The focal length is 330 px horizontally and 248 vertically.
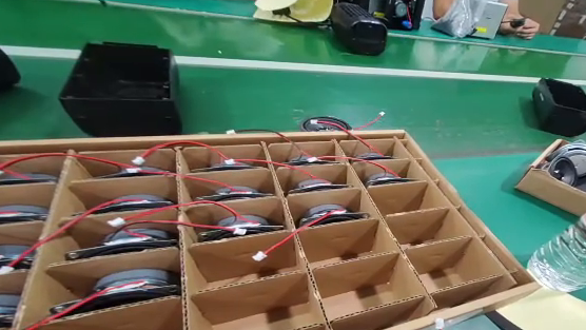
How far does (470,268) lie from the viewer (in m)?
0.252

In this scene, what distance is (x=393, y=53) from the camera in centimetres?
138.2

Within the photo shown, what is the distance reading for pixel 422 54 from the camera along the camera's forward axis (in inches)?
56.45

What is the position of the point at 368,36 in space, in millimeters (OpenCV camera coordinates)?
(200, -422, 897)

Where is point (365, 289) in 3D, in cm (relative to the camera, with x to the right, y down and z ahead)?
(6.0, 14.6, 27.1)

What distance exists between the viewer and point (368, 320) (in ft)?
0.621

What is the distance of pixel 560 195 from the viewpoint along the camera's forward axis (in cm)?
34.1

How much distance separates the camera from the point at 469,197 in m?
0.400

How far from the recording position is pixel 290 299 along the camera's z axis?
24.7 cm

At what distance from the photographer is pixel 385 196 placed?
31.9 centimetres

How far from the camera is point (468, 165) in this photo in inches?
17.71
